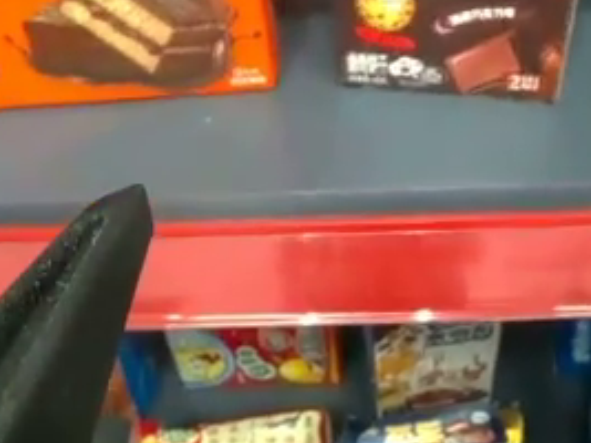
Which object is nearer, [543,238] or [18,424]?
[18,424]

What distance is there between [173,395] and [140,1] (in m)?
0.424

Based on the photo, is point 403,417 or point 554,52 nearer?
point 554,52

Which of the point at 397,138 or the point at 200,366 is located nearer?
the point at 397,138

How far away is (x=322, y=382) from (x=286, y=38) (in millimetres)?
364

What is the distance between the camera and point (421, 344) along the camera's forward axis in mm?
562

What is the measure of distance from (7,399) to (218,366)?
560mm

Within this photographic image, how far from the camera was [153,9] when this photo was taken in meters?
0.283

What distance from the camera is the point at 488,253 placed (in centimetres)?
25.7

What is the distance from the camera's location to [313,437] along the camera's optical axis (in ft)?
1.756

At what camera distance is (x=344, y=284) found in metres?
0.266

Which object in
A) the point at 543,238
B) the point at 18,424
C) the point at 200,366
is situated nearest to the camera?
the point at 18,424

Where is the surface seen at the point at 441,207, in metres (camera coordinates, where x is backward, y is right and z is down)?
(-0.259, 0.052, -0.005)

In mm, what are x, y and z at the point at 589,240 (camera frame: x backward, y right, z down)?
(-252, 104, 7)

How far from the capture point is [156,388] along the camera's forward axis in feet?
2.078

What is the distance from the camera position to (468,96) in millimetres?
298

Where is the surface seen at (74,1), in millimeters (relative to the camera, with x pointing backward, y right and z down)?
(-282, -80, -80)

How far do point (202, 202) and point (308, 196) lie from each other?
0.038 m

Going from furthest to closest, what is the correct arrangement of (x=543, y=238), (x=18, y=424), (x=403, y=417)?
(x=403, y=417)
(x=543, y=238)
(x=18, y=424)

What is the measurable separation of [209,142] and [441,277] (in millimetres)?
103

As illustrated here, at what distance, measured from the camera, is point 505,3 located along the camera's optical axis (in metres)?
0.266

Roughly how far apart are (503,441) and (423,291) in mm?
236

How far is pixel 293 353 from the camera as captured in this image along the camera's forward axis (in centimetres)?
61.2
